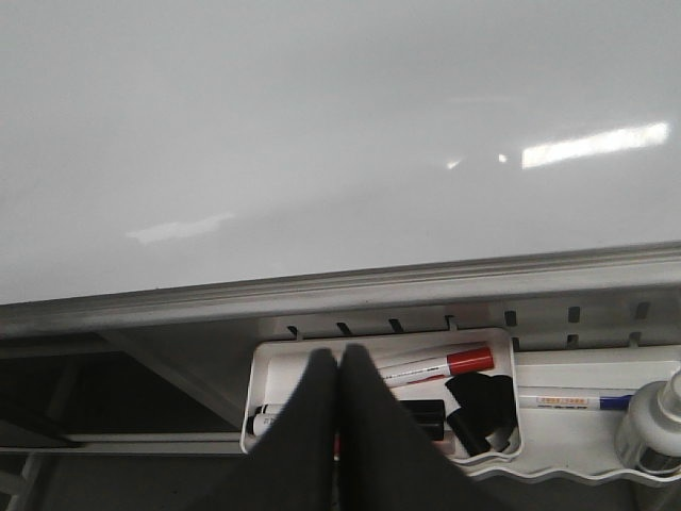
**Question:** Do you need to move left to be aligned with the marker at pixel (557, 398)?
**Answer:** No

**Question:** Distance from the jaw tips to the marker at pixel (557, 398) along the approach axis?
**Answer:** Approximately 19.7 cm

